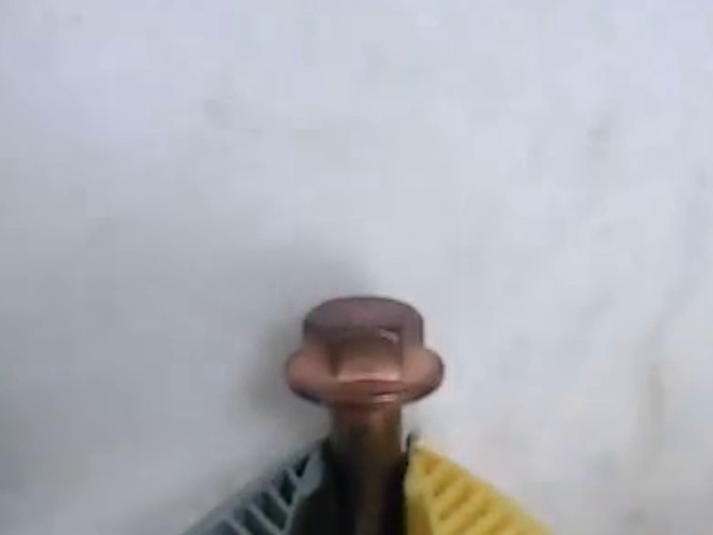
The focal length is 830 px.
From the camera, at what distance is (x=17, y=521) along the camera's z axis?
5.35 inches

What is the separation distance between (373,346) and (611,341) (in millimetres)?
41

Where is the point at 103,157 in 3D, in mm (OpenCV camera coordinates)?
(-36, -16, 124)

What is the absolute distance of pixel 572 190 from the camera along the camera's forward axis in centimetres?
12.2

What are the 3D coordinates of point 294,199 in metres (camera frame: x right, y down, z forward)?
(-0.009, -0.010, 0.124)

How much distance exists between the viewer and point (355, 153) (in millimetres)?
122

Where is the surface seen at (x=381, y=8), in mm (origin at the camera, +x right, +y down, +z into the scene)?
(4, -35, 118)

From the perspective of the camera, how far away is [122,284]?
0.413ft

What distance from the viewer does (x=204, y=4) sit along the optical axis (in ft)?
0.391

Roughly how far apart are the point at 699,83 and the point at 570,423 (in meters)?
0.054

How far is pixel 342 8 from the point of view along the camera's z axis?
0.388ft

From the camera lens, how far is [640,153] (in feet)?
0.394

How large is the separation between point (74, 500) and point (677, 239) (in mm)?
103

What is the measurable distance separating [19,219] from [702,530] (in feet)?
0.386

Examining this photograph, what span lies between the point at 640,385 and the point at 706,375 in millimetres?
11

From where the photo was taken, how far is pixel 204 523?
0.109m

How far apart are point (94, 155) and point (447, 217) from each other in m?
0.052

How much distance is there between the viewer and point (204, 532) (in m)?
0.106
